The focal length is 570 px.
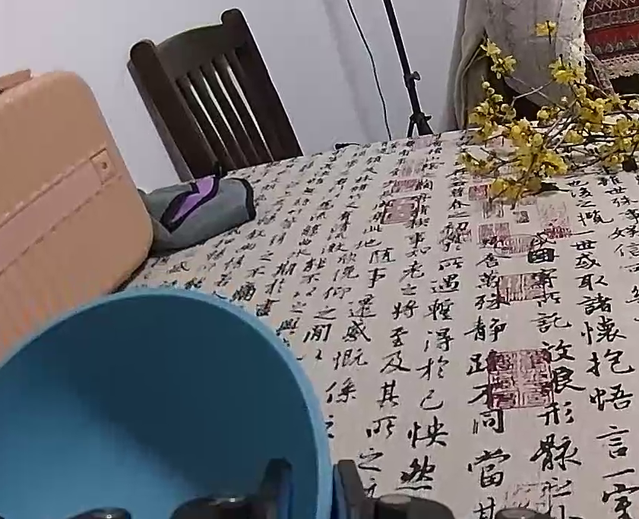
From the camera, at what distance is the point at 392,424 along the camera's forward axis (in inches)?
12.05

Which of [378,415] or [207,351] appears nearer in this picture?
[207,351]

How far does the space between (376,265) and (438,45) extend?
1.489 metres

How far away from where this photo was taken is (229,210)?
642mm

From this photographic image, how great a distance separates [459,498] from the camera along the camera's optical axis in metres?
0.248

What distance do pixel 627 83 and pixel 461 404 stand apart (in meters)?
1.064

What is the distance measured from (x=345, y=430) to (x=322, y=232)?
27.0 centimetres

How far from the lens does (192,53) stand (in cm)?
100.4

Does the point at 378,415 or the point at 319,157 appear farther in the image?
the point at 319,157

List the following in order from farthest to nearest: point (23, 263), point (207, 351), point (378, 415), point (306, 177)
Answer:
point (306, 177) → point (23, 263) → point (378, 415) → point (207, 351)

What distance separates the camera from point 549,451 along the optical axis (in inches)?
10.07

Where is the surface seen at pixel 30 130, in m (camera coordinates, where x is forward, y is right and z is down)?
(0.465, -0.263, -0.127)

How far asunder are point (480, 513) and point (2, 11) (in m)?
0.821

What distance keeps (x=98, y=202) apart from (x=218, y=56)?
67.9 cm

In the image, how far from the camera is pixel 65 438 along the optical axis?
0.190 metres

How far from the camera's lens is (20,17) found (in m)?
0.683

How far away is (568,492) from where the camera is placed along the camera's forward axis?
0.231 m

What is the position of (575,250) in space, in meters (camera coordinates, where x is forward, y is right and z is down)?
(0.406, 0.197, -0.011)

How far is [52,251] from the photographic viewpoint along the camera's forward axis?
48.0cm

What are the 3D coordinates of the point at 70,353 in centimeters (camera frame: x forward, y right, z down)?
(18.8, -9.0, 3.2)

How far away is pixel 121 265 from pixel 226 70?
0.689m

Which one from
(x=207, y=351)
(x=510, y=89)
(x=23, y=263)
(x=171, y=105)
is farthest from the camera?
(x=510, y=89)

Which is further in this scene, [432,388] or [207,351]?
[432,388]
